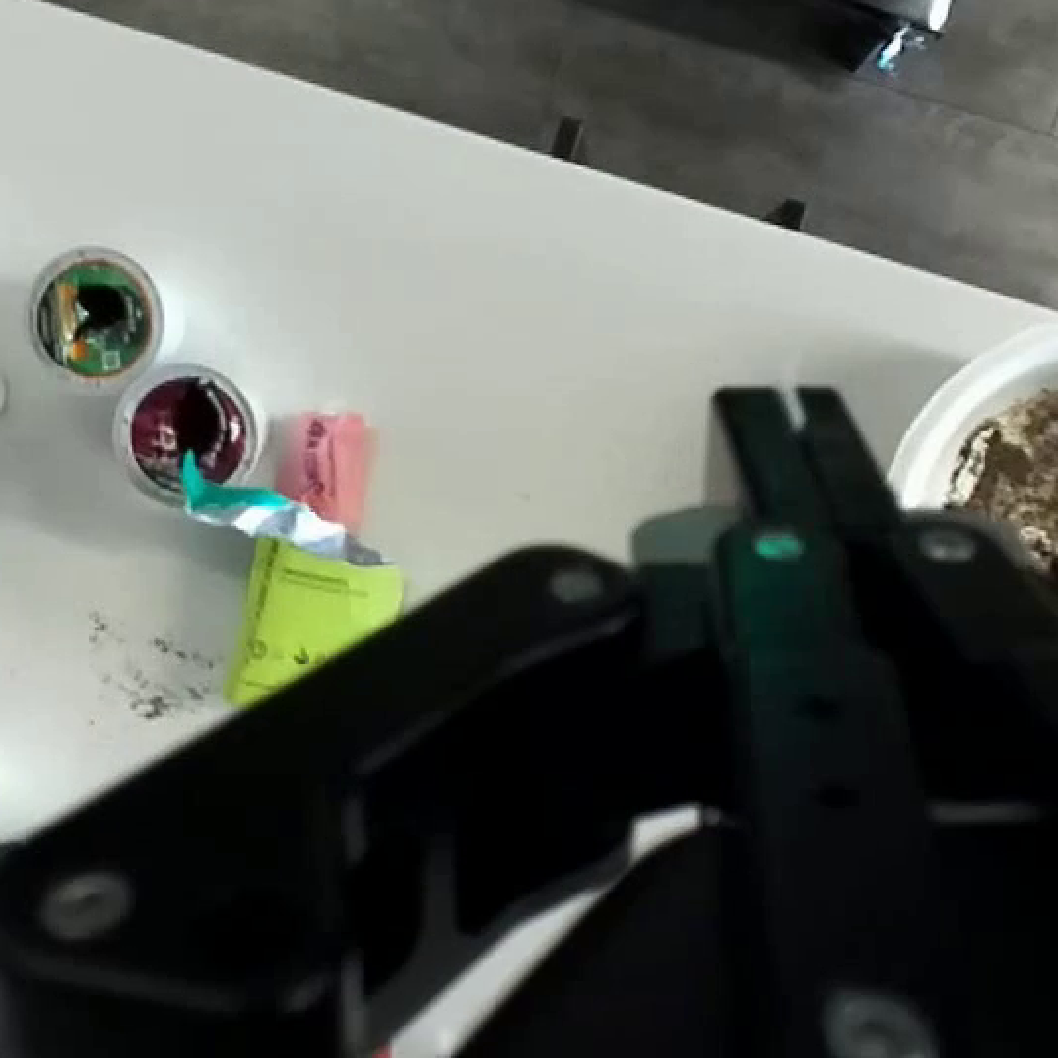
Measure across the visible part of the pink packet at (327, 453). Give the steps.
Actual span ≈ 3.6 cm
Edge pixels: (317, 512), (334, 415)
Span in pixels = √((334 - 317)² + (512 - 415)²) = 98 px
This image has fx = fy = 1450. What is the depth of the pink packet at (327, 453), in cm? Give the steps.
Distance from the camera = focal length × actual span / span in pixels = 1450 × 3.6 / 98 = 53.3 cm
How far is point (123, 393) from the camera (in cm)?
54.2
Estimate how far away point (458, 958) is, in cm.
11.0
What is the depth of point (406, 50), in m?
1.405
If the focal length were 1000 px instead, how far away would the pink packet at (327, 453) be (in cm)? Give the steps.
Distance from the camera = focal length × actual span / span in pixels = 1000 × 3.6 / 98 = 36.7 cm
